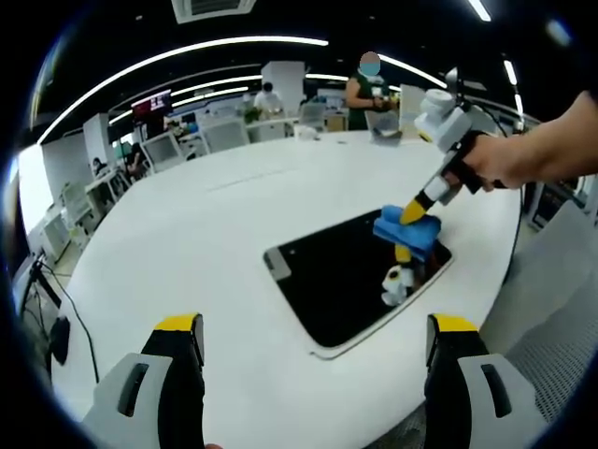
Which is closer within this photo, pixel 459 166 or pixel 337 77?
pixel 459 166

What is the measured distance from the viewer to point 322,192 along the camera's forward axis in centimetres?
42.5

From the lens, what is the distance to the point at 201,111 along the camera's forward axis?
13.622 ft

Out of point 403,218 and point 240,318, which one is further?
point 403,218

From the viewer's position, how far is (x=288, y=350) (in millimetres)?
156

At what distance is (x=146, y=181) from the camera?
2.439 ft

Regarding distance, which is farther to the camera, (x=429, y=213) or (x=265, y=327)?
(x=429, y=213)

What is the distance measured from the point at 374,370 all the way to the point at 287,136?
10.276 feet

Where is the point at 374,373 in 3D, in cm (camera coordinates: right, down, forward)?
(5.4, 12.3, 13.0)

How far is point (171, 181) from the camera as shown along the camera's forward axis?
0.62 m

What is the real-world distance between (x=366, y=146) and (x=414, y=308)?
834mm

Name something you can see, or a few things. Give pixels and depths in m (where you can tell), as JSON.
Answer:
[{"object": "mirror", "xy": [350, 281]}, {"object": "white table", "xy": [187, 234], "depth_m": 0.318}]

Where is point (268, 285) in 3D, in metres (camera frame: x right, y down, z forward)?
(-0.049, 0.066, 0.221)

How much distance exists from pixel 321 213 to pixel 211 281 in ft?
0.70

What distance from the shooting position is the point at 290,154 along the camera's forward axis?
734 mm

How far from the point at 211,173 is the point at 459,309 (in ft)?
2.47

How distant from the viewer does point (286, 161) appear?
0.66m

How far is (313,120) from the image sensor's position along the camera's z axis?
2754 millimetres
